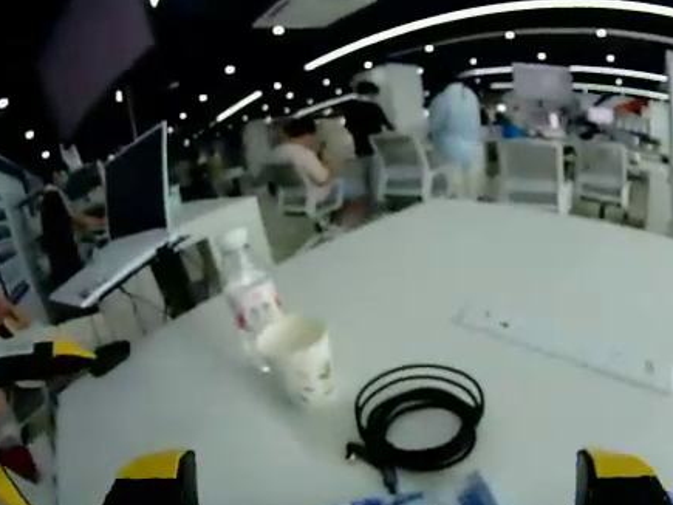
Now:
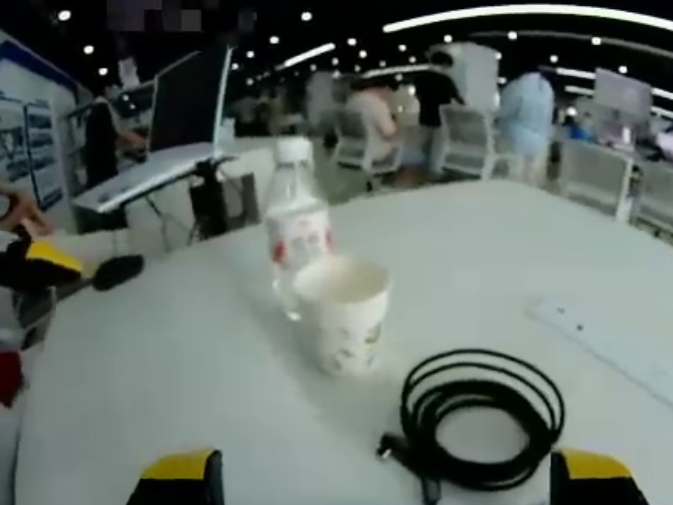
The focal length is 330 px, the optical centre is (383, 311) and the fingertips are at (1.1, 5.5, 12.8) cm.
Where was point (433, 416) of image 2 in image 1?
[383, 423]
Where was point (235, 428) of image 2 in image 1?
[234, 460]
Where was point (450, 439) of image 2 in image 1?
[398, 437]
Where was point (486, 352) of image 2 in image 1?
[415, 365]
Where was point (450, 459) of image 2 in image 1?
[401, 451]
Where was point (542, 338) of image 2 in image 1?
[469, 340]
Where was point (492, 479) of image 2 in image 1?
[437, 460]
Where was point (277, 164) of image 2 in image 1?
[225, 252]
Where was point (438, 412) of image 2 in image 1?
[387, 419]
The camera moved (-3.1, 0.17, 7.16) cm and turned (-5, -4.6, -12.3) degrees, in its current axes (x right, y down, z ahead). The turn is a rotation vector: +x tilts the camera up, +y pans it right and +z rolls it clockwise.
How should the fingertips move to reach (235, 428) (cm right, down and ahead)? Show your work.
Match in image 1: (234, 460)
Lens distortion: too large to triangulate
Estimated depth ≈ 21.5 cm
Right of the camera ≈ -10.9 cm
Down from the camera ≈ 8.6 cm
From the fingertips = (right, down, depth) - fingertips = (-10.9, 8.6, 21.5) - (1.1, 5.5, 12.8) = (-12.0, 3.1, 8.7) cm
Between the fingers? no
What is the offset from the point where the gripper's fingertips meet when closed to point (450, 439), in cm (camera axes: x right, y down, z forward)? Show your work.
Match in image 1: (398, 437)
Lens distortion: too large to triangulate
Estimated depth ≈ 21.3 cm
Right of the camera ≈ 4.7 cm
Down from the camera ≈ 8.8 cm
From the fingertips = (right, down, depth) - fingertips = (4.7, 8.8, 21.3) - (1.1, 5.5, 12.8) = (3.6, 3.3, 8.5) cm
Between the fingers? no
